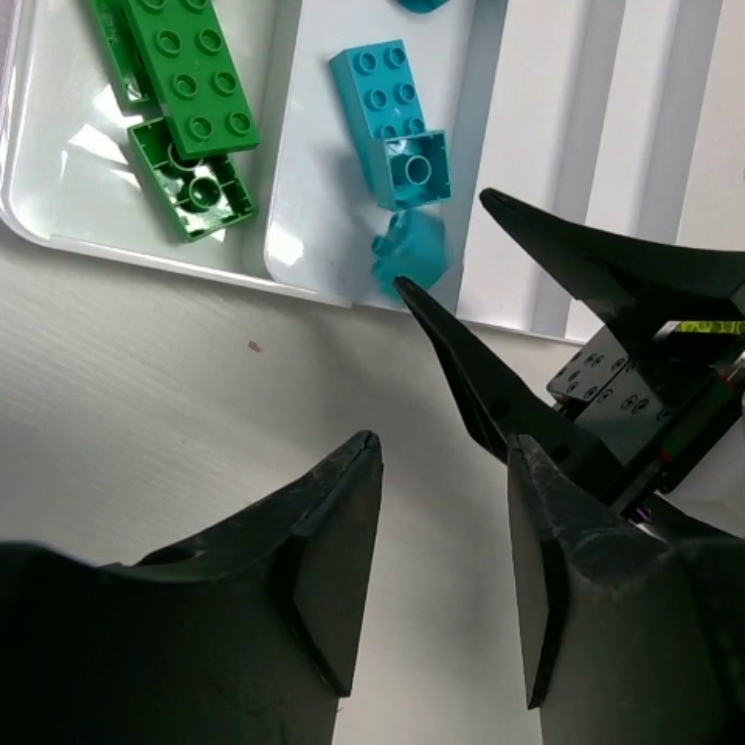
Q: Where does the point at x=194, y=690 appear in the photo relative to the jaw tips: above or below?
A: Below
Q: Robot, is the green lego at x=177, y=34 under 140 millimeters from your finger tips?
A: No
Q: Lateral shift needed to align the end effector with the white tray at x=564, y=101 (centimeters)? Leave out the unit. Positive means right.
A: 6.4
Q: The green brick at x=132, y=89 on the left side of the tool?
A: Yes
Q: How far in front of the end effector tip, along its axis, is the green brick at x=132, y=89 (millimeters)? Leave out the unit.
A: 156
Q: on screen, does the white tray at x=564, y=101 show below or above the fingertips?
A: Above
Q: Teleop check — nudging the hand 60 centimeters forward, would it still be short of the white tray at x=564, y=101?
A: No
